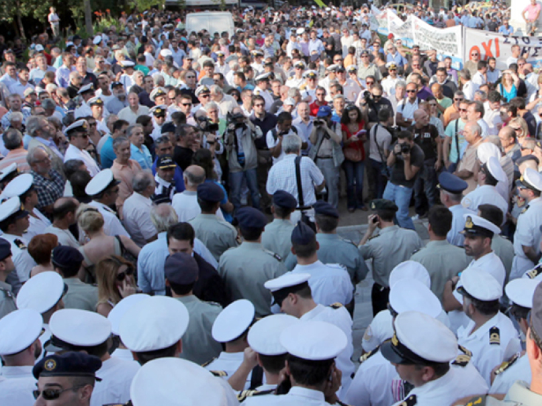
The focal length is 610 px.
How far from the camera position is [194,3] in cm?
4020

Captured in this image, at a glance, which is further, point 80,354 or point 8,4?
point 8,4

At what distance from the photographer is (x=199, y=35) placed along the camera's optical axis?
774 inches

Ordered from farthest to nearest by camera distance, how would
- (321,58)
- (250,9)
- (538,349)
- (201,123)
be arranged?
(250,9) → (321,58) → (201,123) → (538,349)

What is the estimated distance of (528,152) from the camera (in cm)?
650

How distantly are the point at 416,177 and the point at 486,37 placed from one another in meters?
6.88

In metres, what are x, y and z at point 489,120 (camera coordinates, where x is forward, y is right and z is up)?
(8.23, 2.93, 1.11)

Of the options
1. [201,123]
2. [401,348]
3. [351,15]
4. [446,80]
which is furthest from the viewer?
[351,15]

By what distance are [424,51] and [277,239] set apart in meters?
11.4

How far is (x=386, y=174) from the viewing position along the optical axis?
8252mm

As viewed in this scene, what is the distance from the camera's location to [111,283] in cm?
400

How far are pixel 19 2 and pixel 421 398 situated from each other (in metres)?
26.9

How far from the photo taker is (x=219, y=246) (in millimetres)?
5222

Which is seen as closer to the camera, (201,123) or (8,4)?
(201,123)

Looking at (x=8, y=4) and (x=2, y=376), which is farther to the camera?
(x=8, y=4)

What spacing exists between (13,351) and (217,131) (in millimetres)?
5894

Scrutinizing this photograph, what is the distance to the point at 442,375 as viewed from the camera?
2653mm

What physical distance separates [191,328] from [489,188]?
344 centimetres

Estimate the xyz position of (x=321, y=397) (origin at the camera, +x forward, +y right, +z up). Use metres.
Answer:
(2.56, 0.21, -0.82)

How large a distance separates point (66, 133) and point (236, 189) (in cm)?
237

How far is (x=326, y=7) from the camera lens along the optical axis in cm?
3991

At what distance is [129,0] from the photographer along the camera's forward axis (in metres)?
29.6

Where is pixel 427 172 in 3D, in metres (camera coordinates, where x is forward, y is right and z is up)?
(8.24, 2.10, 0.41)
